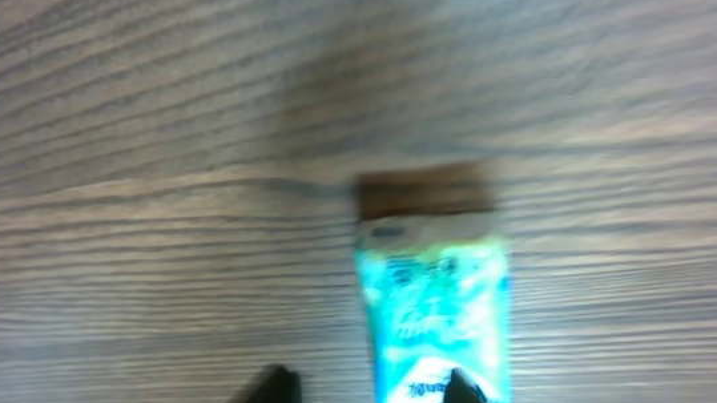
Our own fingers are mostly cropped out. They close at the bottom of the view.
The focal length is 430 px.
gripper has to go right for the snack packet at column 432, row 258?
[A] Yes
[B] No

A

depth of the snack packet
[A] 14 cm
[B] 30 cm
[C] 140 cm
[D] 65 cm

A

